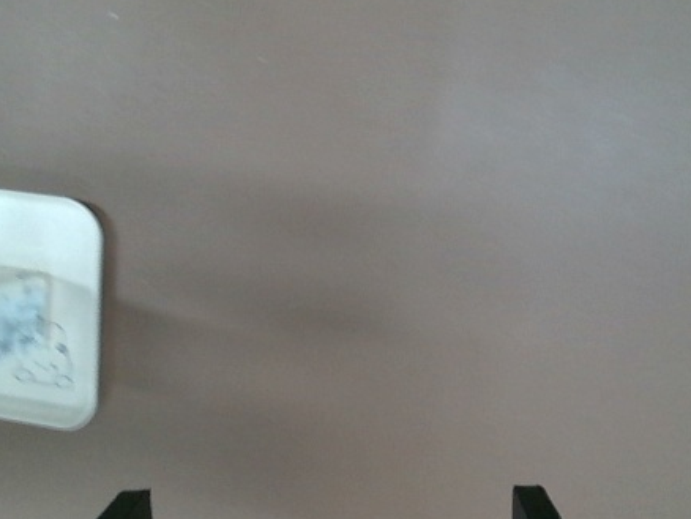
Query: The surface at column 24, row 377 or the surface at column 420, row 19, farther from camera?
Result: the surface at column 24, row 377
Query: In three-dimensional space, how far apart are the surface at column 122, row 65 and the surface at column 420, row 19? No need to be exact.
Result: approx. 0.26 m
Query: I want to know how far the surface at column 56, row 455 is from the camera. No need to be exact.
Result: approx. 0.60 m
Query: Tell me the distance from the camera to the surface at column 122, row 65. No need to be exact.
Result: approx. 0.53 m
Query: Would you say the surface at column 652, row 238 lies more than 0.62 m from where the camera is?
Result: no
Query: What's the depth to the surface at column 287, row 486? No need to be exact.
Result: approx. 0.57 m
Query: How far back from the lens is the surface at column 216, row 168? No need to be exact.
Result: approx. 0.53 m
